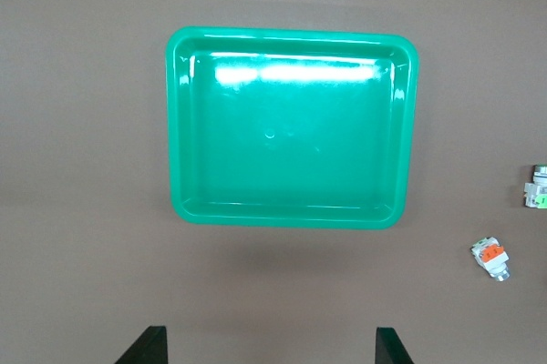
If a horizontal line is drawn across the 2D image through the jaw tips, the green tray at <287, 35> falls above it.
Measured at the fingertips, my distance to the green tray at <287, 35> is 396 mm.
